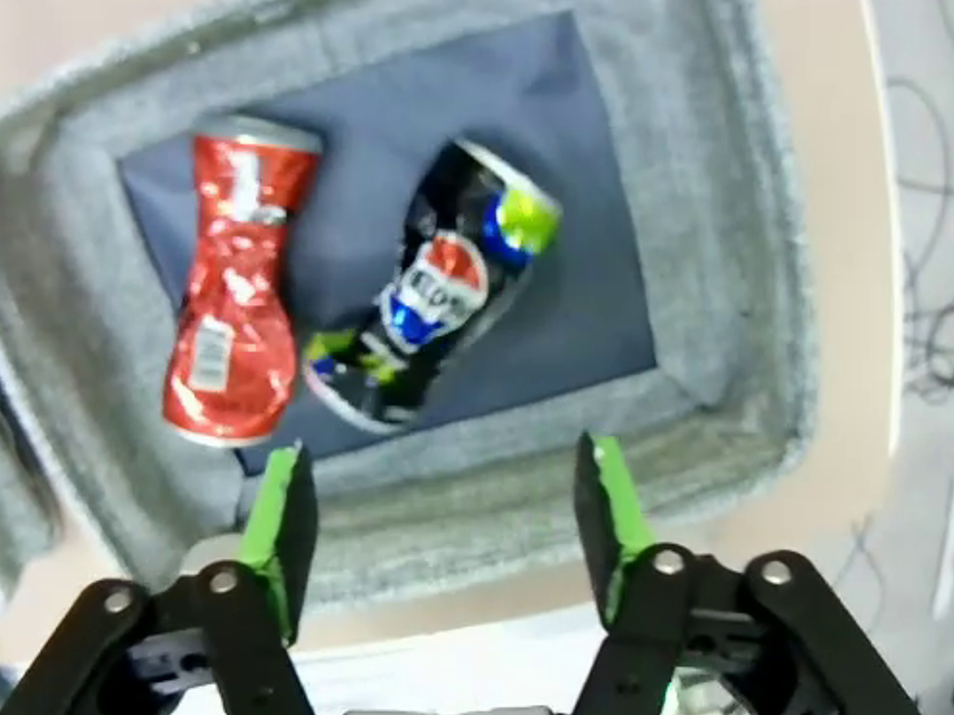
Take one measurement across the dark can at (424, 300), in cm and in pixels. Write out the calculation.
Actual span: about 11.2 cm
Edge pixels: (344, 415), (516, 169)
Span in pixels = sqrt((516 - 344)^2 + (415 - 169)^2) = 300 px
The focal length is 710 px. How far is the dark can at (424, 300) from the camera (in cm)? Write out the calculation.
Depth = focal length * actual span / span in pixels = 710 * 11.2 / 300 = 26.5 cm
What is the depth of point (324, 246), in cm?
29.6
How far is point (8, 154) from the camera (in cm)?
24.7
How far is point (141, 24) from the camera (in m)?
0.28
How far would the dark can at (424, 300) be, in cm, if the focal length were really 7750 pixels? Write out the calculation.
Depth = focal length * actual span / span in pixels = 7750 * 11.2 / 300 = 289.3 cm
